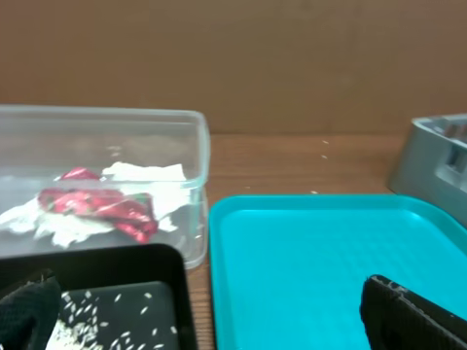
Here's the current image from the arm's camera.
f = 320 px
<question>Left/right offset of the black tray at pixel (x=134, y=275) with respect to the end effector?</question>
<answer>7.1 cm left.</answer>
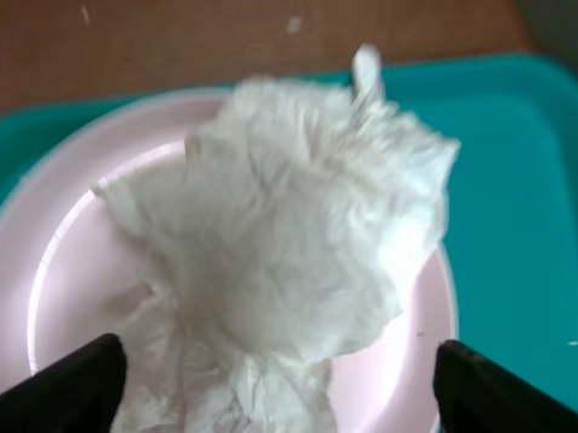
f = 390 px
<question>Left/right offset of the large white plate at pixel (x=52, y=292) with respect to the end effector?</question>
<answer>8.9 cm left.</answer>
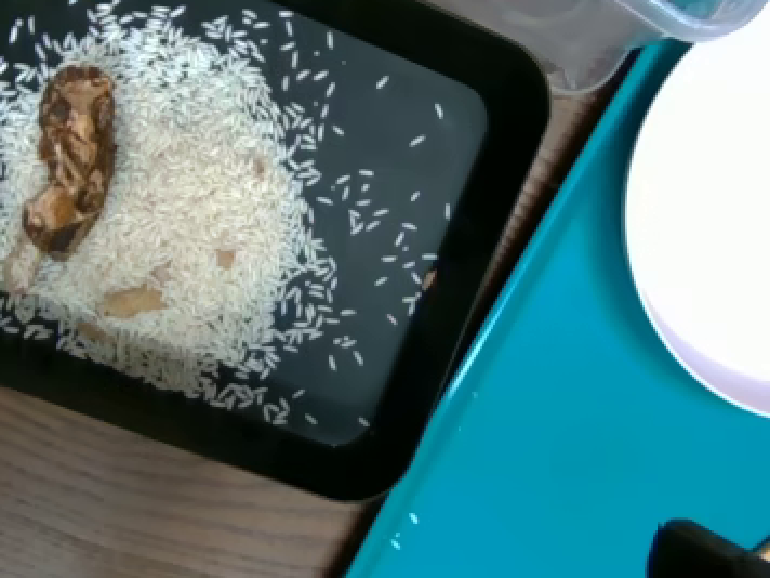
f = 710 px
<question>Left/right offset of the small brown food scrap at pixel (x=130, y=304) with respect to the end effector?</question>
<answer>7.5 cm left.</answer>
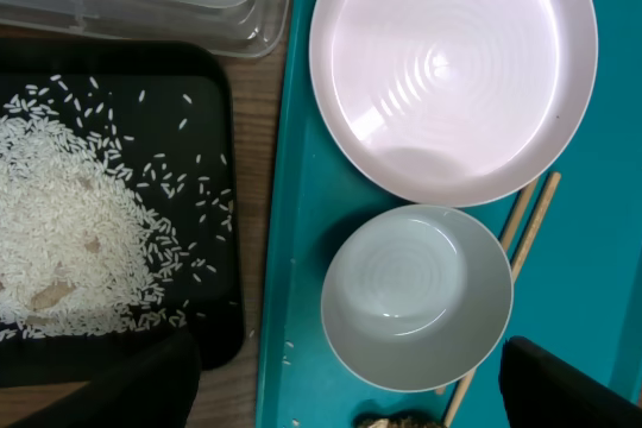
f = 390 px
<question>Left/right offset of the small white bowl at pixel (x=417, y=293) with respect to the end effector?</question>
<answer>4.8 cm right.</answer>
